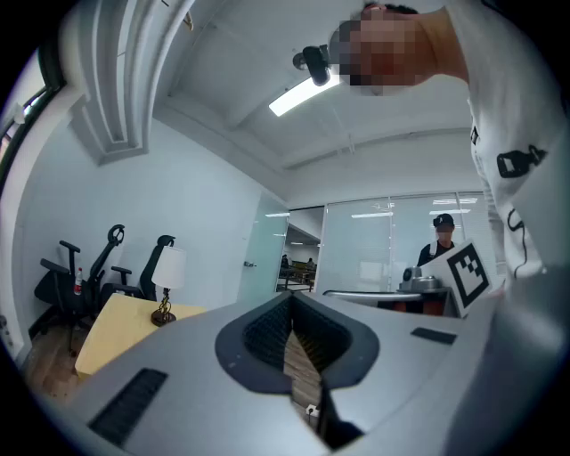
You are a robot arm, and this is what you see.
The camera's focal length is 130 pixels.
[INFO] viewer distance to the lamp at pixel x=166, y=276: 17.4 inches
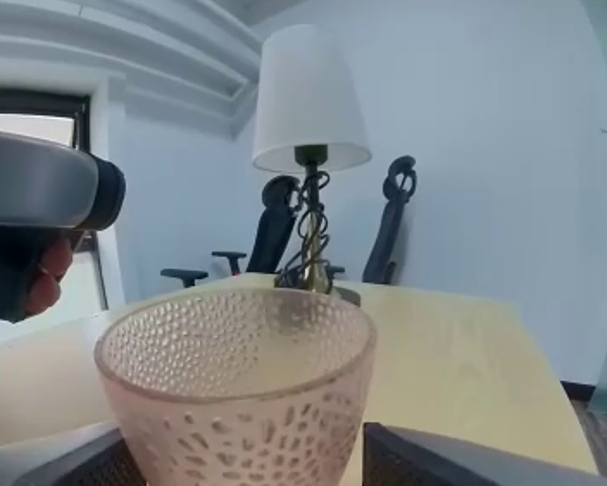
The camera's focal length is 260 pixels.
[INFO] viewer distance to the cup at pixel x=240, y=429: 1.6 inches
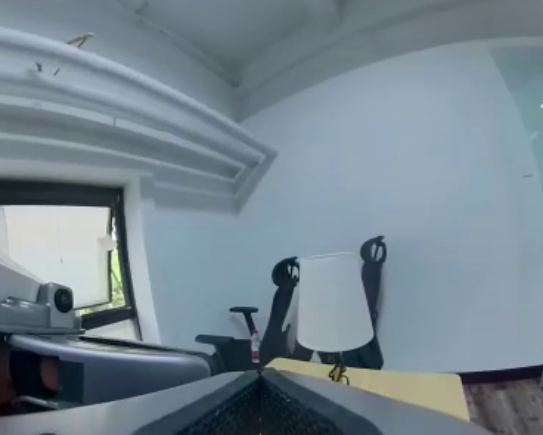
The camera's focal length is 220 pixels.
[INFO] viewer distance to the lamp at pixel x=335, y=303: 14.4 inches
